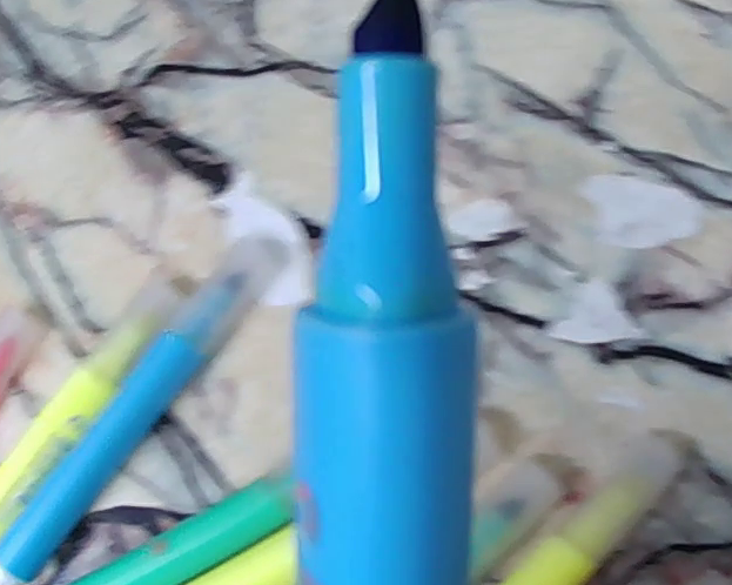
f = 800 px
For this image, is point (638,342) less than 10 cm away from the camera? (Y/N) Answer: N.
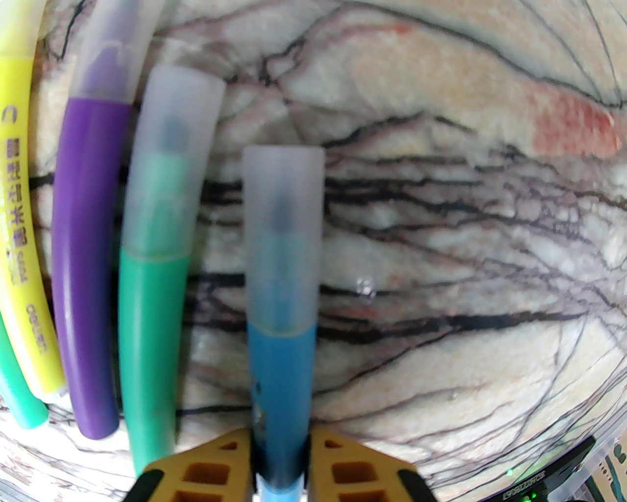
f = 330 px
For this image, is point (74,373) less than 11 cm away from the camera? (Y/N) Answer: Y.
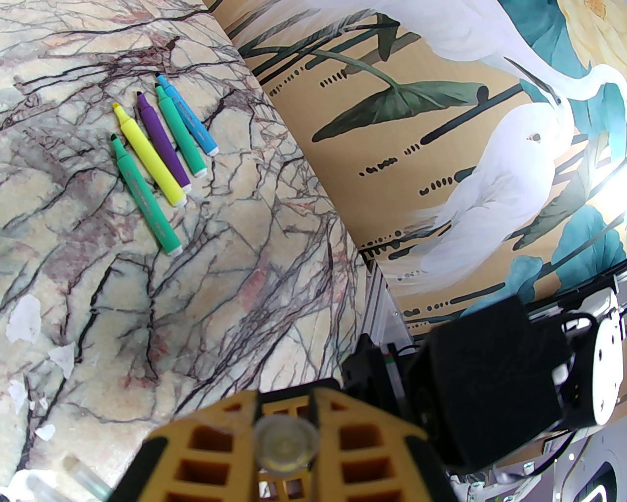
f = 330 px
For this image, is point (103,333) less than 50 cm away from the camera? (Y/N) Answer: Y.
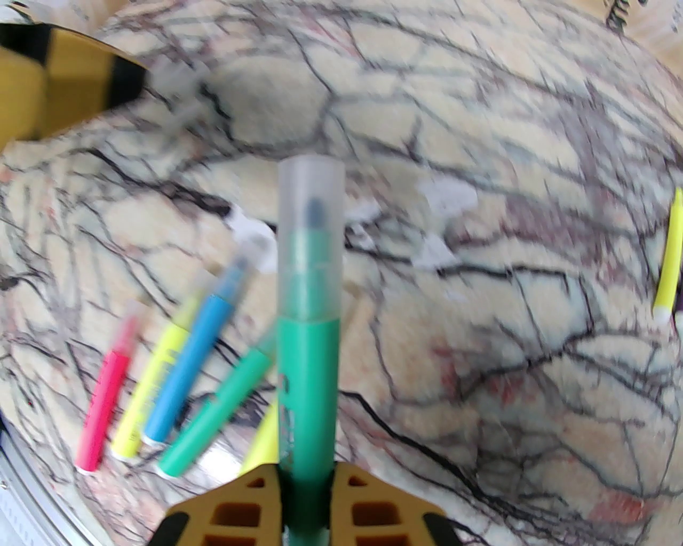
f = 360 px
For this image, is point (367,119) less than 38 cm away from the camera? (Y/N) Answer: Y.
